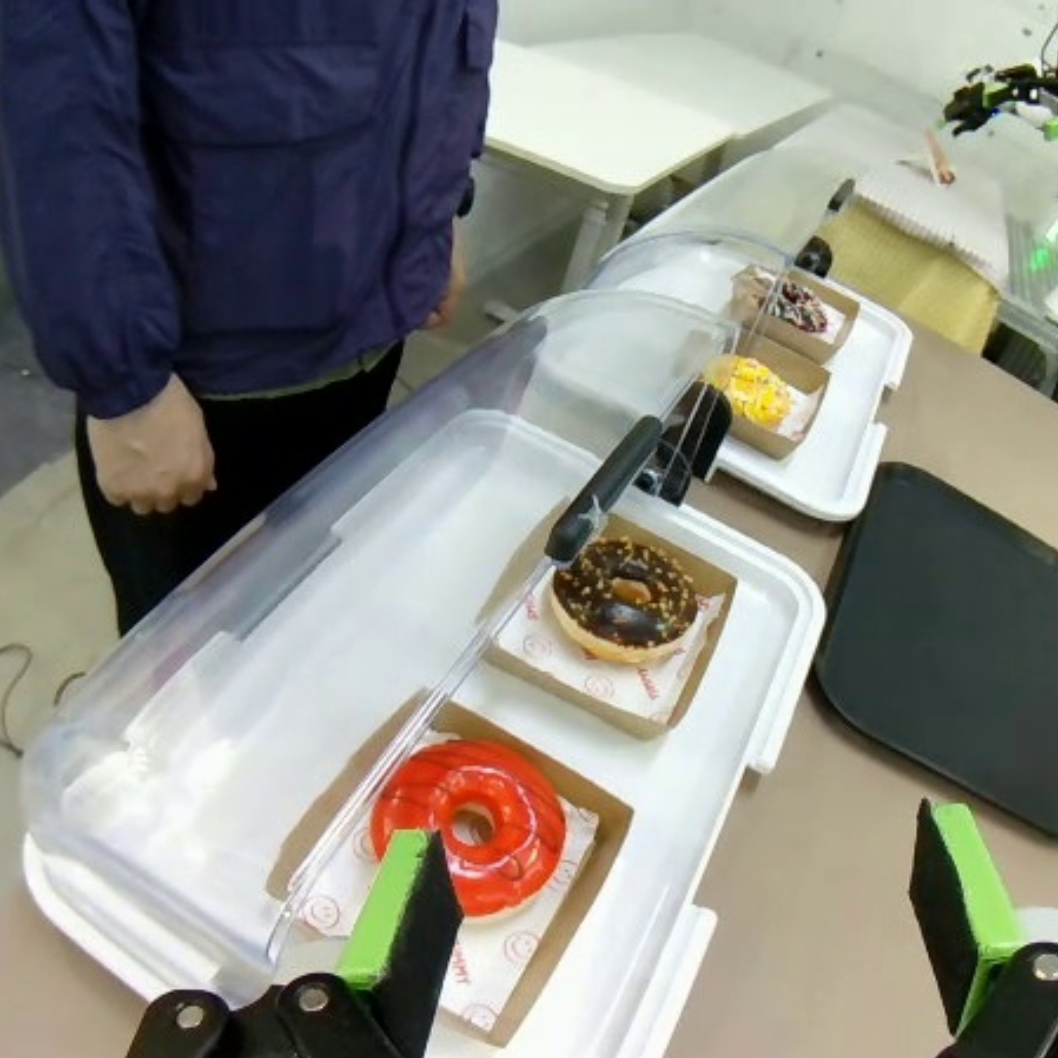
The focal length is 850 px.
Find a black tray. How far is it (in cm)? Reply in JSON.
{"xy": [960, 658], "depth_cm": 62.8}
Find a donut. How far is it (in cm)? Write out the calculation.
Position in the image: (458, 778)
Edges: (397, 771), (552, 875)
Span in the image = √((552 − 397)² + (875 − 771)²) = 187 px
Actual span ≈ 9.0 cm
Distance from the camera = focal length × actual span / span in the image = 850 × 9.0 / 187 = 40.9 cm
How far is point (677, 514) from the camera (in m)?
0.607
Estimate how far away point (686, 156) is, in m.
1.266
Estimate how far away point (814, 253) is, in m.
0.959
